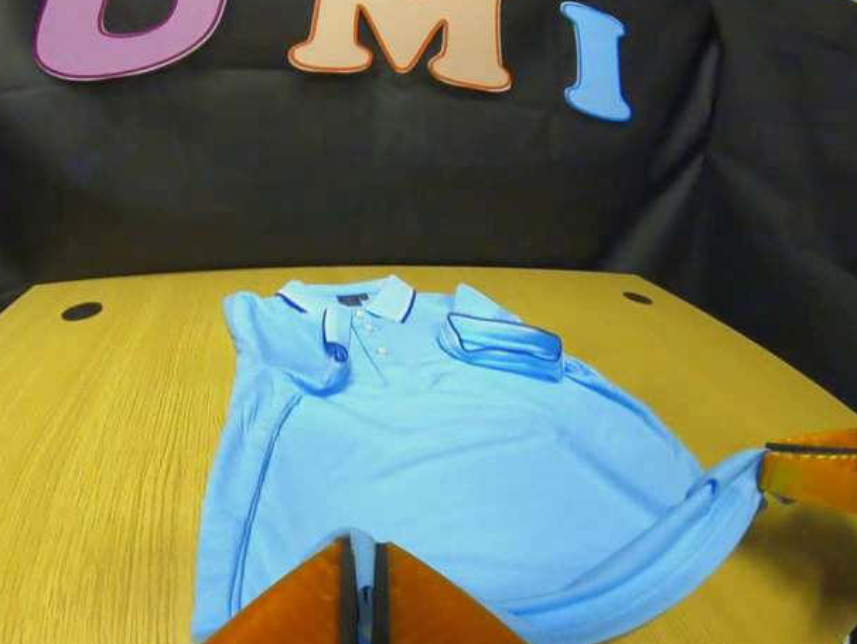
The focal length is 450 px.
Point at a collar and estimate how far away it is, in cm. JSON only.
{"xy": [388, 300], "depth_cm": 51.1}
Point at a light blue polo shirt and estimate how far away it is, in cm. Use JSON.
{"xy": [424, 435], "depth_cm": 30.2}
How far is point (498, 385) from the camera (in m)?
0.362
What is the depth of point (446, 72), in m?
0.508
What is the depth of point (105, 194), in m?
0.495
